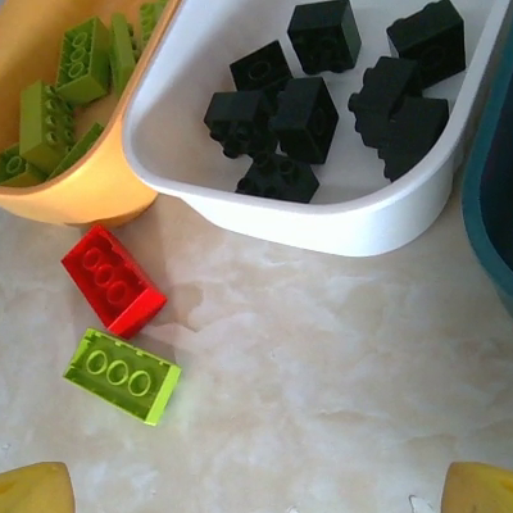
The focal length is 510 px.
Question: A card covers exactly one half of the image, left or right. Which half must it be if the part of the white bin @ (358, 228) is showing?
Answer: left

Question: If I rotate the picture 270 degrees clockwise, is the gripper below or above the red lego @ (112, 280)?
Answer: above

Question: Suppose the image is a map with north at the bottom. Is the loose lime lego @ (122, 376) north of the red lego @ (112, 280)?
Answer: yes

